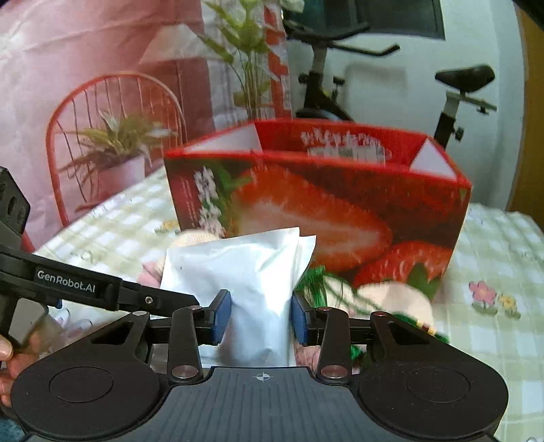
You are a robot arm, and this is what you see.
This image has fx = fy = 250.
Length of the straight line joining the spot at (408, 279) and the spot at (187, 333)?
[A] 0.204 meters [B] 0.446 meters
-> [A] 0.204 meters
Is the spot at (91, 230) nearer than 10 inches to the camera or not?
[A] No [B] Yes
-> [A] No
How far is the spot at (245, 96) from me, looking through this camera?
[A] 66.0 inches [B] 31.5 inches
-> [B] 31.5 inches
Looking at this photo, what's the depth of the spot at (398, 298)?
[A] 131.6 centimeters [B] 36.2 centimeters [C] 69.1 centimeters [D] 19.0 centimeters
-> [D] 19.0 centimeters
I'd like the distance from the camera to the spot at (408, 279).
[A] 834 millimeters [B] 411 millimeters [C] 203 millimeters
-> [C] 203 millimeters
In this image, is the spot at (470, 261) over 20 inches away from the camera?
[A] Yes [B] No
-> [B] No
